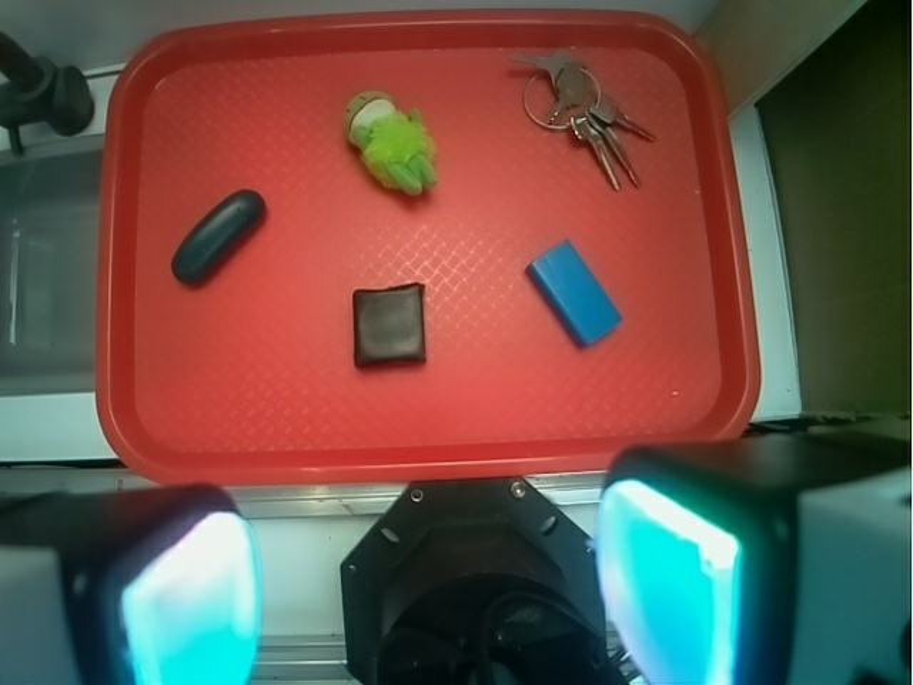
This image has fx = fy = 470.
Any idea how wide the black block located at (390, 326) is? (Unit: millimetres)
41
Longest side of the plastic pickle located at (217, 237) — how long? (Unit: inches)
2.8
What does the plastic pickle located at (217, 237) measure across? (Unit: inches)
1.0
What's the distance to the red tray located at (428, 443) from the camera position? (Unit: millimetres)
285
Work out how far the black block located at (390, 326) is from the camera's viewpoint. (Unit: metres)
0.277
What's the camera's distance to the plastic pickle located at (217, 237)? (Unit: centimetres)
27.6
